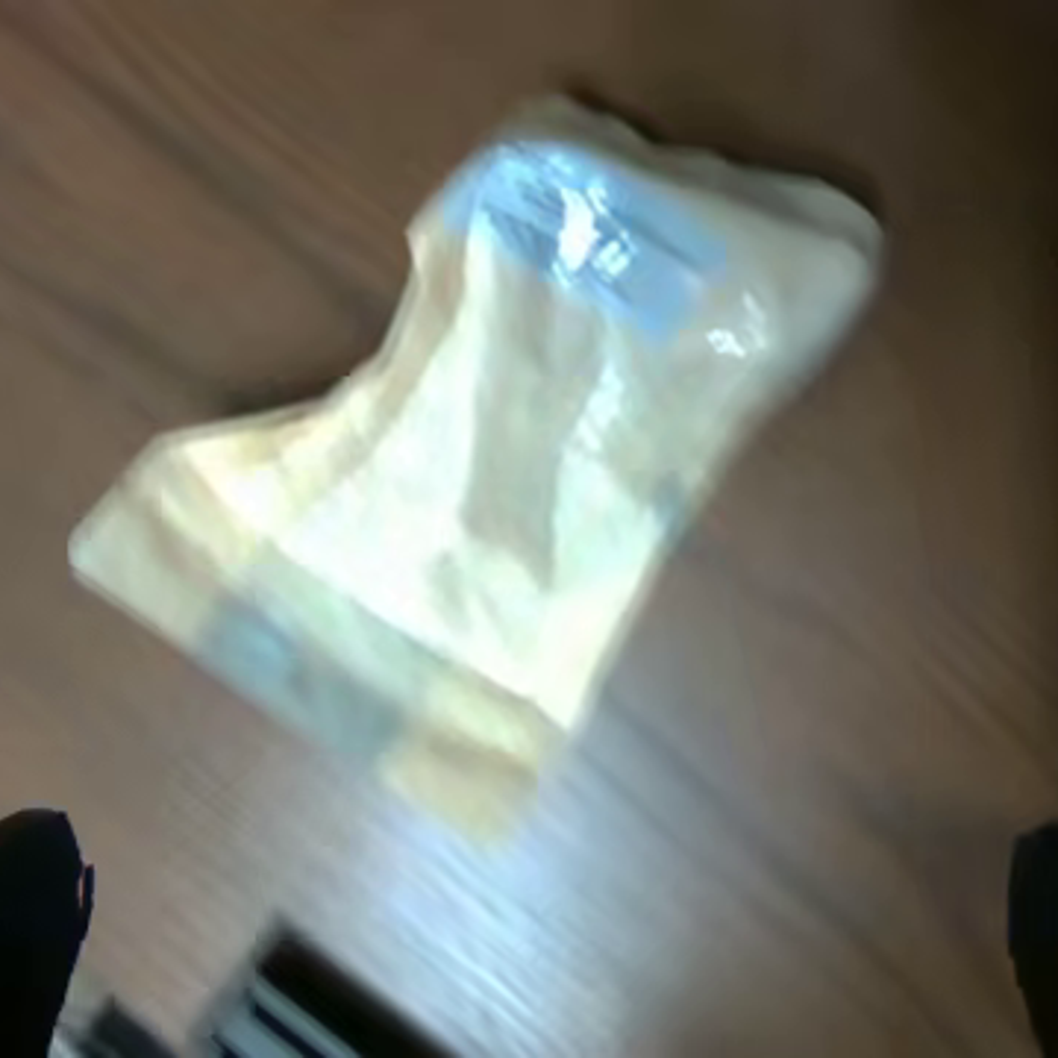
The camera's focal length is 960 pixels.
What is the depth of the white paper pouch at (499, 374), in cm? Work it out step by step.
Physical size ≈ 20.4 cm
Endpoints: (274, 710), (654, 144)
Apparent size = √((654 - 274)² + (710 - 144)²) = 682 px
Distance = focal length × physical size / apparent size = 960 × 20.4 / 682 = 28.7 cm
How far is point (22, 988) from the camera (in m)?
0.09
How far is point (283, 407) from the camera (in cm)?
32.2
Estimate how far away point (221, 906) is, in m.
0.34
